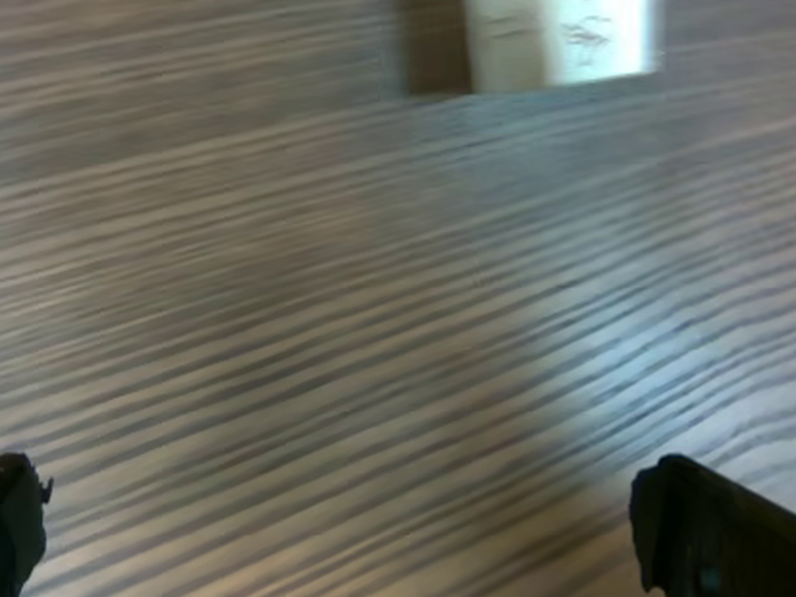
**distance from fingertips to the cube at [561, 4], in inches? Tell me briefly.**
Measured from the fingertips, the cube at [561, 4] is 4.3 inches away.

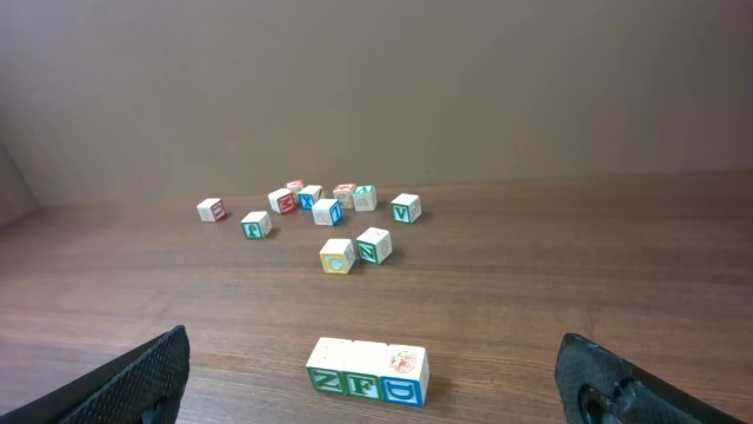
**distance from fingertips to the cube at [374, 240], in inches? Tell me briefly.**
Measured from the fingertips, the cube at [374, 240] is 13.8 inches away.

